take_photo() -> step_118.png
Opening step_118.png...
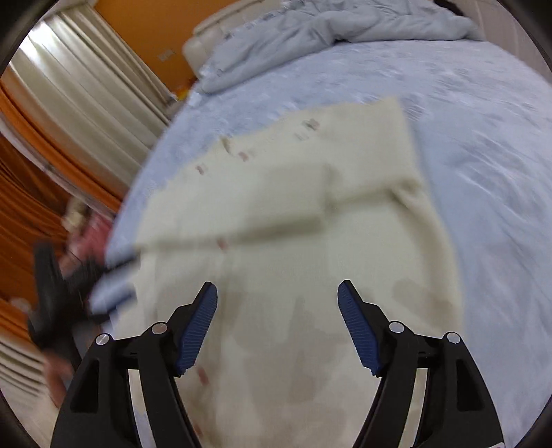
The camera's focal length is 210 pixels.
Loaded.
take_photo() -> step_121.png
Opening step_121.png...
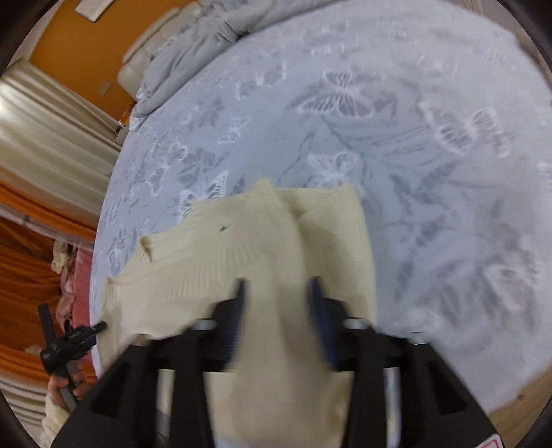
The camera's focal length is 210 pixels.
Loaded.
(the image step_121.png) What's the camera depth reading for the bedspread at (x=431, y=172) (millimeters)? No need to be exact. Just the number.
152
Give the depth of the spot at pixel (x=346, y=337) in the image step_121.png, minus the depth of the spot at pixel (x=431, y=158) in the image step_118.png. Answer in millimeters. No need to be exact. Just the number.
-125
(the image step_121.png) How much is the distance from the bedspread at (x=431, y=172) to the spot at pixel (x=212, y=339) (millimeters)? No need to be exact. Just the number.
207
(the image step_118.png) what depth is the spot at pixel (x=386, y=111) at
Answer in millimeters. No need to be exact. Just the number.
265
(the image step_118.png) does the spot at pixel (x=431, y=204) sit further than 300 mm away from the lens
No
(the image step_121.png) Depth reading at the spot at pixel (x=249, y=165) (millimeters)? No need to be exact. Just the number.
268
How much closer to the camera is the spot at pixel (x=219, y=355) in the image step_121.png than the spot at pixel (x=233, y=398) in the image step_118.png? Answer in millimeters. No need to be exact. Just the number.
96
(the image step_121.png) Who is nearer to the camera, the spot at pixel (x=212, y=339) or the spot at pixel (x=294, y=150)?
spot at pixel (x=212, y=339)
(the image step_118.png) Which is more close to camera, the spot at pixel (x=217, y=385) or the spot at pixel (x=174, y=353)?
spot at pixel (x=174, y=353)
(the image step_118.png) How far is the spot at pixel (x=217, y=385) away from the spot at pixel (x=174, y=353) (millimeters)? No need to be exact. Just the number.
160
